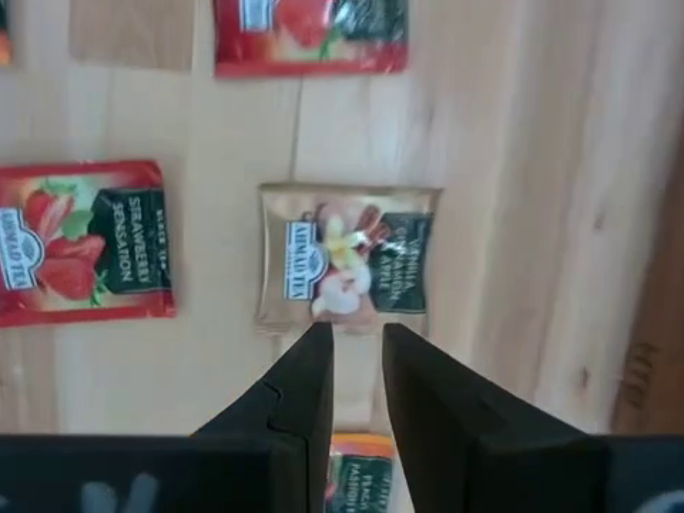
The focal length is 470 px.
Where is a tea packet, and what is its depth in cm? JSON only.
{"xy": [348, 234], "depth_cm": 19.7}
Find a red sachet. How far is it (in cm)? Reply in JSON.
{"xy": [70, 220], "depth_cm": 18.2}
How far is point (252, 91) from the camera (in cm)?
18.5
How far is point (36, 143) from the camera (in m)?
0.180
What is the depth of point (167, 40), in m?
0.178
